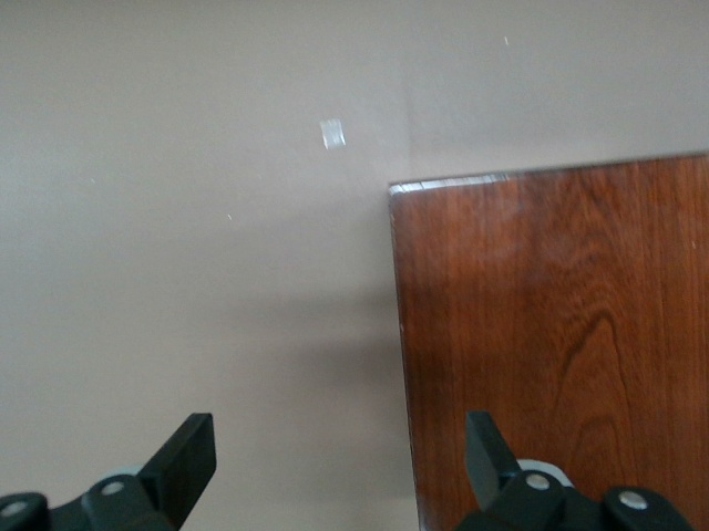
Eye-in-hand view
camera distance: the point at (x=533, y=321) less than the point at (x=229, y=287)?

Yes

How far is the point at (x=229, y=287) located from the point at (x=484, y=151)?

361mm

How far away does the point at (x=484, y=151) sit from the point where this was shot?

512mm

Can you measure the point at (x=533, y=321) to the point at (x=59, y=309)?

592mm

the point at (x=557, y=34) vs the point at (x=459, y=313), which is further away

The point at (x=557, y=34)

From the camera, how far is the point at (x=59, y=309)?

574mm

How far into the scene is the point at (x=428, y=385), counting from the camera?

345mm

